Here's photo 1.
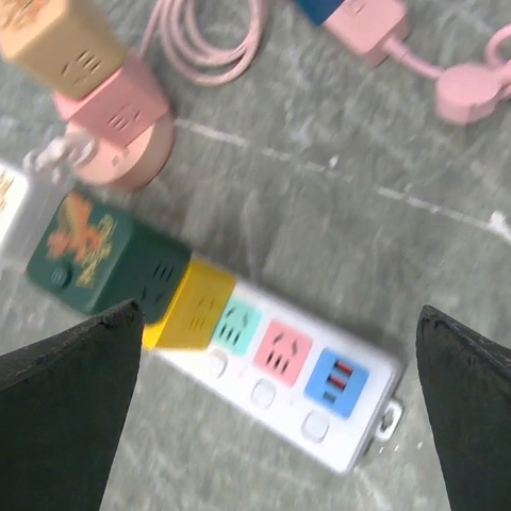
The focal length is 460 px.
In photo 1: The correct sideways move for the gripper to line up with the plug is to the left.
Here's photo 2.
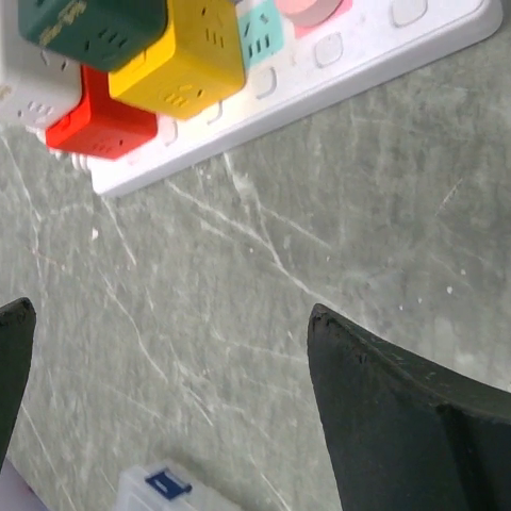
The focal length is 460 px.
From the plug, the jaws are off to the right as seen in the photo.
